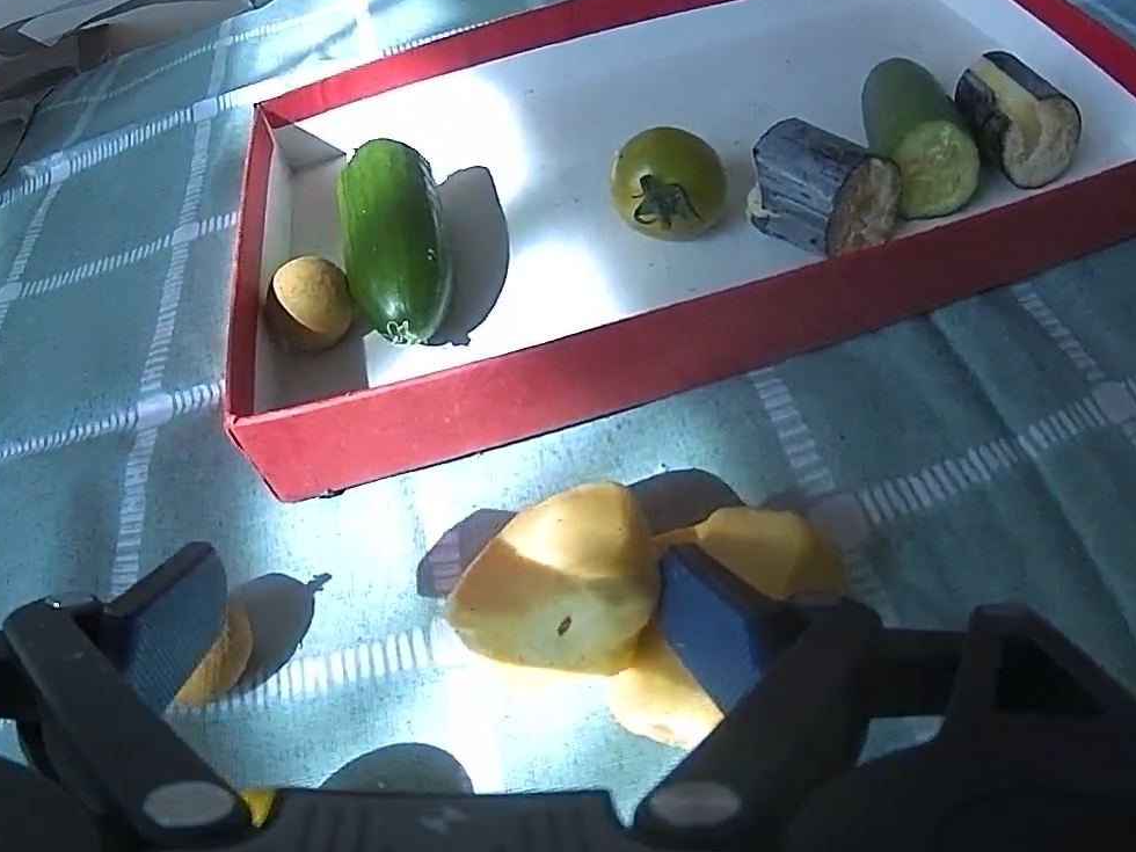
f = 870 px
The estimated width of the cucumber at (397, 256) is 3.0 cm.
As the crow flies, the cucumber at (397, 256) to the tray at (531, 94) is 13.4 cm.
